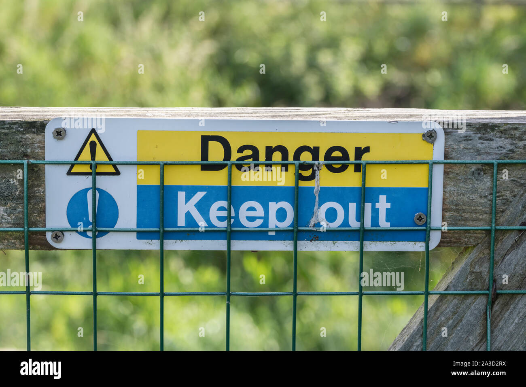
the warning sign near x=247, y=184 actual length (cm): 30.0
